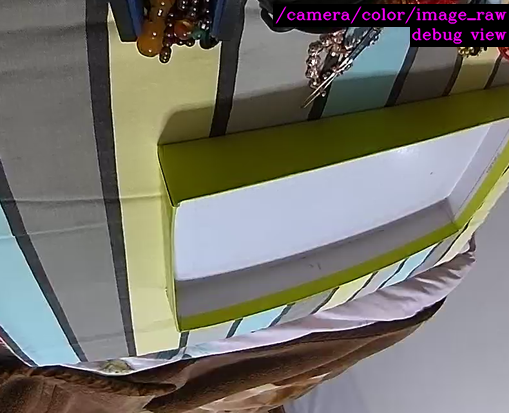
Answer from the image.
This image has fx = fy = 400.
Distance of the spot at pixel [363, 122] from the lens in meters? The depth is 0.198 m.
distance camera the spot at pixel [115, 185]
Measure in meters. 0.180 m or so.
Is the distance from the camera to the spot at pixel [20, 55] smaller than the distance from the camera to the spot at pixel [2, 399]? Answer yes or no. Yes.
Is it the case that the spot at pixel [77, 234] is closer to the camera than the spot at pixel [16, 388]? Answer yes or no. Yes.
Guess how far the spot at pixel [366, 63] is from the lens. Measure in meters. It's roughly 0.181 m from the lens.
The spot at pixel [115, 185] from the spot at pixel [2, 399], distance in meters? Approximately 0.469 m.
